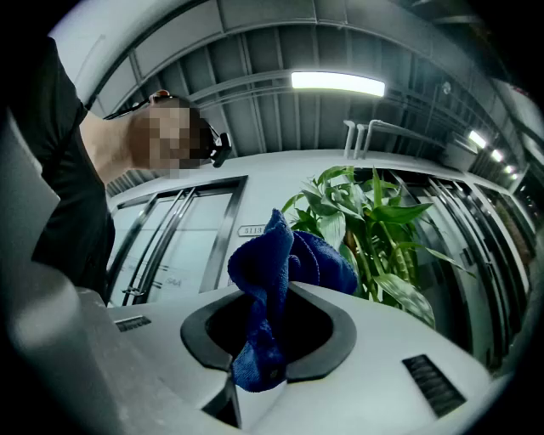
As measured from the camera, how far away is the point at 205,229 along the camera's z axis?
121.3 cm

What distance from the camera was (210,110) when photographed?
150.3 cm

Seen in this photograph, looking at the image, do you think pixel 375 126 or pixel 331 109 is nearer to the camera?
pixel 375 126

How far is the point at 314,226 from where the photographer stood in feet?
1.594

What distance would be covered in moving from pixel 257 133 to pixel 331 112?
113.6 cm

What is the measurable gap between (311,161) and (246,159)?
1.052 m

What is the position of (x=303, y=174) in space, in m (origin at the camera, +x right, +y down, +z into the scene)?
(0.365, -0.506, 1.445)

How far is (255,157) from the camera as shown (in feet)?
6.509

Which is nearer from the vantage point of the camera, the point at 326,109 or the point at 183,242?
the point at 183,242

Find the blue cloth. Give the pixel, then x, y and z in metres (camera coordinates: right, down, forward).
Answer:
(281, 272), at (0.007, 0.039, 0.088)

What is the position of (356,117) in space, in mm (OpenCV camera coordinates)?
(1252, -1481, 1412)

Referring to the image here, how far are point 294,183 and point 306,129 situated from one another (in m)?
1.059

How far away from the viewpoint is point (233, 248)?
95.6 centimetres

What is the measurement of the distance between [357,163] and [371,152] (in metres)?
0.619

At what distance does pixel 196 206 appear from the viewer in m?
1.510

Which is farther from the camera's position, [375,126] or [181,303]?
[375,126]

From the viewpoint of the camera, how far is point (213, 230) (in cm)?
118.4

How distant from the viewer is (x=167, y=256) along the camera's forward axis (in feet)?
3.516
